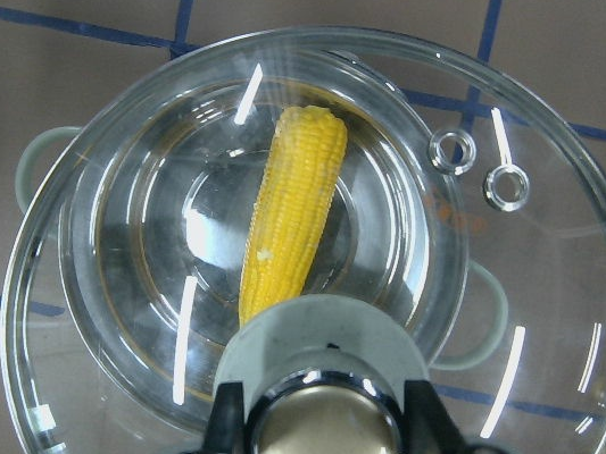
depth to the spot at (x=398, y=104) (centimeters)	27
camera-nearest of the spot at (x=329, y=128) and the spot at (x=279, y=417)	spot at (x=279, y=417)
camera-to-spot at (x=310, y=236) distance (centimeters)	35
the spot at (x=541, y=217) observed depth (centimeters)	44
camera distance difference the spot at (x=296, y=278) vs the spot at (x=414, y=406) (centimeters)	22
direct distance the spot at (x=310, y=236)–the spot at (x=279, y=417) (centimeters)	22
